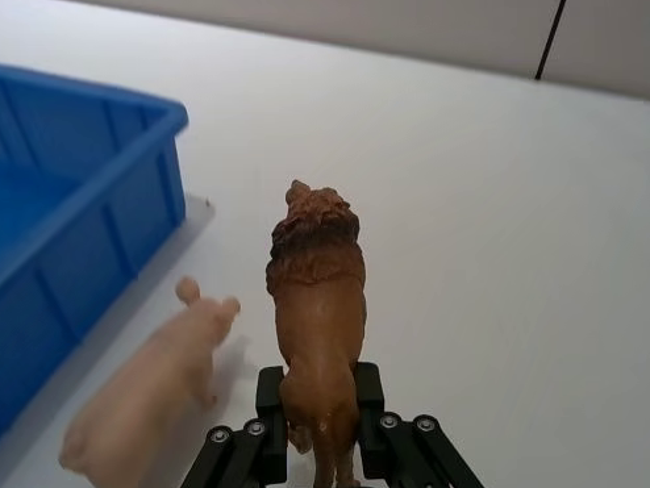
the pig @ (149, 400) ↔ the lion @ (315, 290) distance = 7.5 centimeters
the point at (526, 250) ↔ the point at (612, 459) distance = 12.6 centimeters
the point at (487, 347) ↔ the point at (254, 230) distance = 14.9 centimeters
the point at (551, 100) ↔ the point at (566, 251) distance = 17.9 centimeters
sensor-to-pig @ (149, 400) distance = 18.1 centimeters
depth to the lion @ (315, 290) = 16.1 centimeters
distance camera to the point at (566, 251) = 31.2 centimeters
